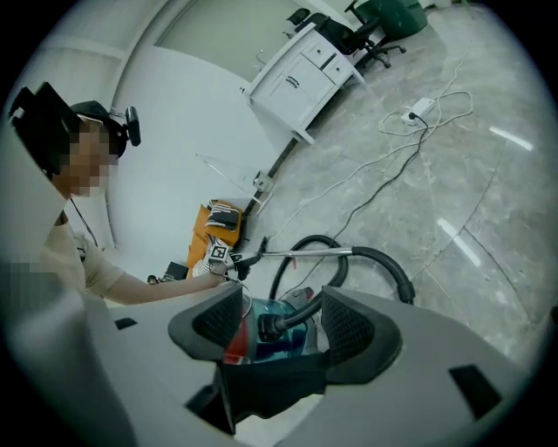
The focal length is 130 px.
the cleaner at (x=271, y=336) distance from viewpoint (metres)	0.32
the cleaner at (x=271, y=336) to pixel (x=205, y=255) dist (metres)	2.12
depth at pixel (x=268, y=297) (metres)	0.89
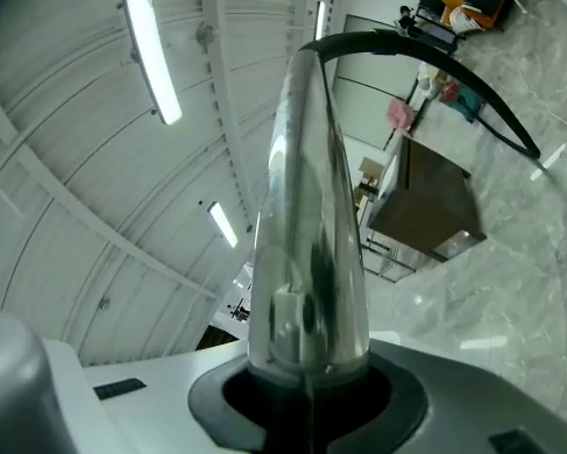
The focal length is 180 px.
pixel (x=432, y=106) distance from viewpoint (metres)	2.68
pixel (x=381, y=189) to pixel (x=191, y=207) dist (metres)	2.35
depth at pixel (x=191, y=207) (metres)	2.41
